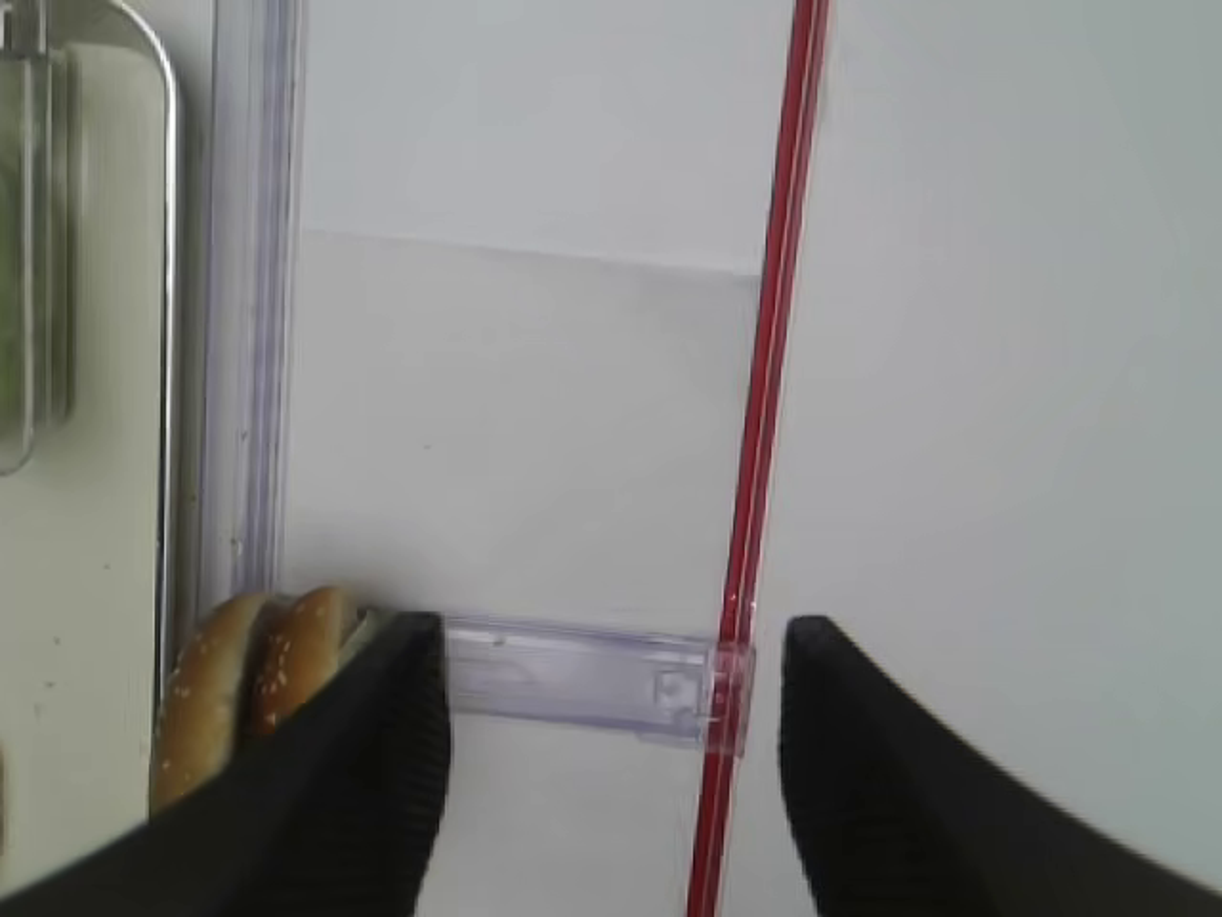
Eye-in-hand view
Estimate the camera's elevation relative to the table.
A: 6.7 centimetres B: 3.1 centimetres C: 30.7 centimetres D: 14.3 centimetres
C

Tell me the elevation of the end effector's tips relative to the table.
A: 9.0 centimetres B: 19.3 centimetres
B

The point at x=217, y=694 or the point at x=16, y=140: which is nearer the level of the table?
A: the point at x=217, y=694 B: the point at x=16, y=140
B

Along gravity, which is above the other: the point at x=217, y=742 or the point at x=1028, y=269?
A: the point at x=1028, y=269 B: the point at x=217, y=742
B

